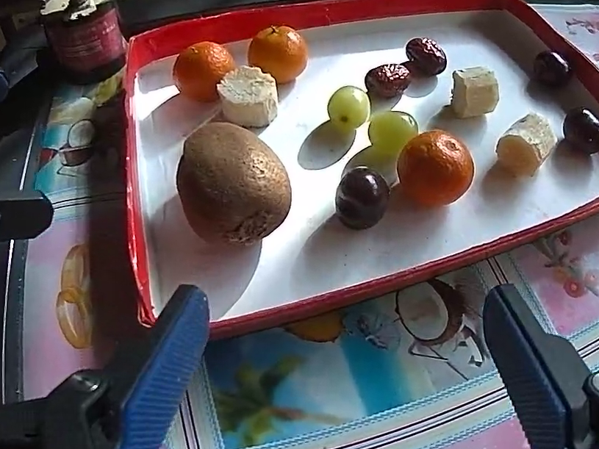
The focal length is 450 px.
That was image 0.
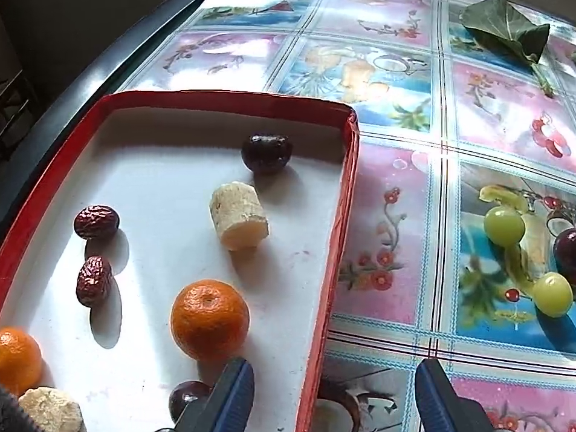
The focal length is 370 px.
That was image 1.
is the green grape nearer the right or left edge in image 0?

right

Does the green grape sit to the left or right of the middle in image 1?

right

